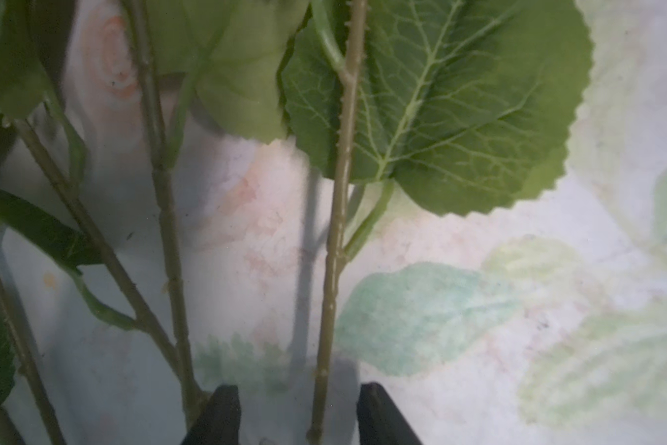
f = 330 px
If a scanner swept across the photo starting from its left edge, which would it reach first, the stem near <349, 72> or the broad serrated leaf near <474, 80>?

The stem.

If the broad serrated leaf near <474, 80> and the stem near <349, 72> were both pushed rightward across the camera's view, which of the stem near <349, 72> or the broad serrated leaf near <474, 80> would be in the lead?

The broad serrated leaf.

